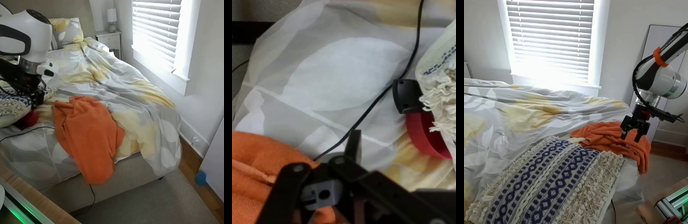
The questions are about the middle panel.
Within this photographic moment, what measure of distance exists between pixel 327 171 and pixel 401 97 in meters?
0.209

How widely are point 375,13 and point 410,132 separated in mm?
190

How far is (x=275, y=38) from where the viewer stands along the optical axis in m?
0.365

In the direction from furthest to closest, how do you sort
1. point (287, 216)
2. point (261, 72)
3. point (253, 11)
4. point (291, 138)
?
point (253, 11)
point (261, 72)
point (291, 138)
point (287, 216)

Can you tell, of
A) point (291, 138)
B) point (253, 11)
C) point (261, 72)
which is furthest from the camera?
point (253, 11)

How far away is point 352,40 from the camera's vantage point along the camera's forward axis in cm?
32.0

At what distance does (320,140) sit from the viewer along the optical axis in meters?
0.304

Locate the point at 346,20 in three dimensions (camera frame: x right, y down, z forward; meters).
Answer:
(0.004, -0.130, 0.327)

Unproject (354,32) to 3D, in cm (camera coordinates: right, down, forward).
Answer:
(1.5, -11.2, 32.3)

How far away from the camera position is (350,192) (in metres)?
0.100

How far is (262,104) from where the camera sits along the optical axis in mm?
325

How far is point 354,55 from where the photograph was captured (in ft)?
1.047

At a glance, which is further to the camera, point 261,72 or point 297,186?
point 261,72

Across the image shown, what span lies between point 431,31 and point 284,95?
0.250 m

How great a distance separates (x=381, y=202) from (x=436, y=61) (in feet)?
0.556

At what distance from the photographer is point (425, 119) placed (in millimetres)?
323

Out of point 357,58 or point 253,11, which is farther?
point 253,11

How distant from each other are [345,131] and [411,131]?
0.367 feet

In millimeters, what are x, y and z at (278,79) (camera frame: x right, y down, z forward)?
(-85, -43, 320)

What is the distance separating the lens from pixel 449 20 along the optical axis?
1.221 feet

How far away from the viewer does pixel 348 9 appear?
0.332 metres

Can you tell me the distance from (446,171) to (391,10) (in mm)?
285

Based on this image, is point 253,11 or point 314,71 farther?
point 253,11
